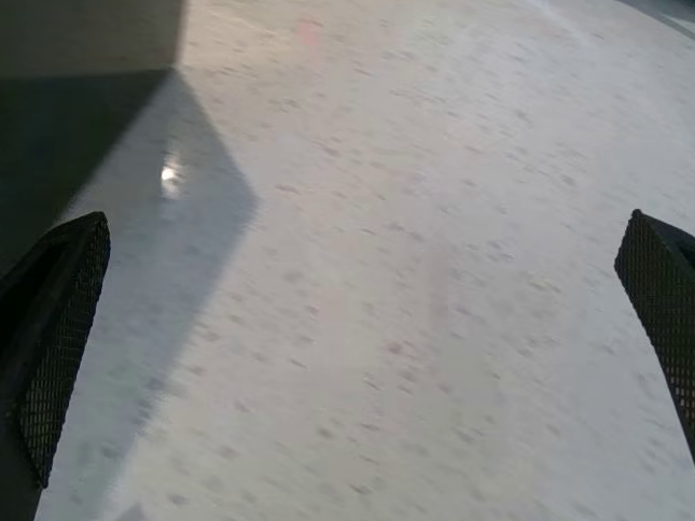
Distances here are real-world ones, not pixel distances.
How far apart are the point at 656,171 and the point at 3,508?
10.78 inches

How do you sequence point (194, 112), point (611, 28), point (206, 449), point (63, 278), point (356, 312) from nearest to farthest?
point (63, 278)
point (206, 449)
point (356, 312)
point (194, 112)
point (611, 28)

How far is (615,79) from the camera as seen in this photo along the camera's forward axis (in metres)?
0.32

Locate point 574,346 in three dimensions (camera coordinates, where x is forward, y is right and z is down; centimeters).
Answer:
(22.1, 7.1, 2.7)

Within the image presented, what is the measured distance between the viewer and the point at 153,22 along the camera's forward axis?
0.656ft

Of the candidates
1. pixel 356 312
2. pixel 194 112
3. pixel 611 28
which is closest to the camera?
pixel 356 312

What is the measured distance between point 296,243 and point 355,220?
23mm

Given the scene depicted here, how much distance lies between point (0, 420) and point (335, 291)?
13.6cm

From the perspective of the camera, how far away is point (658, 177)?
0.28 m

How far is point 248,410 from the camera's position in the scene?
0.18 meters

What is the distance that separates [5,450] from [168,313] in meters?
0.11

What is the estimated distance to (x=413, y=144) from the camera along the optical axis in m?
0.26

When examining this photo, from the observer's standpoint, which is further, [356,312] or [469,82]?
[469,82]

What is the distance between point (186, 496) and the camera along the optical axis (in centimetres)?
16.2

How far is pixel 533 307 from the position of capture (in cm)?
22.6

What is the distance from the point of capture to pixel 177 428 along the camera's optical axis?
0.556 ft

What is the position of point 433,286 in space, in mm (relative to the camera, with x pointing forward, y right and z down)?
(218, 26, 8)

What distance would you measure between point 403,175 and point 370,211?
0.02m

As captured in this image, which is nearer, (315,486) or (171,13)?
(315,486)

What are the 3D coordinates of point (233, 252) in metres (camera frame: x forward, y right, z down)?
(0.204, -0.034, -0.003)

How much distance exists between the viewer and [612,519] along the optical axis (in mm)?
192

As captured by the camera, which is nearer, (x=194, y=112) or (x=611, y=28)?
(x=194, y=112)

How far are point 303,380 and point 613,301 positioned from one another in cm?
11.4
